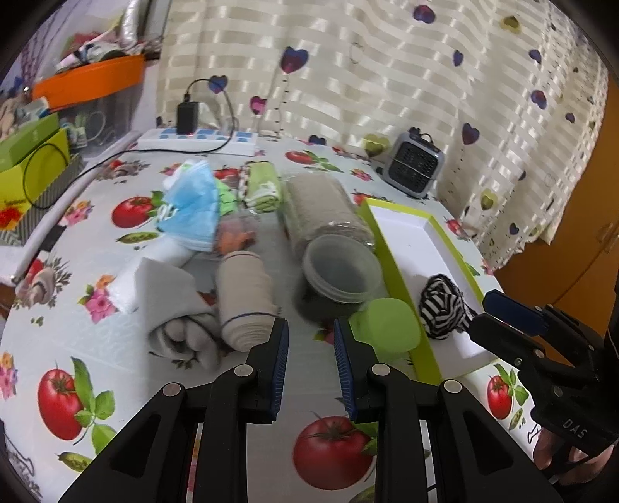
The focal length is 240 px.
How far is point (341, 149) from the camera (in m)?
0.517
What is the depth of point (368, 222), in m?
0.303
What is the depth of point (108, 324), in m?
0.140
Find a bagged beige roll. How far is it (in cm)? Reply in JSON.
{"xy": [248, 311], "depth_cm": 14.6}
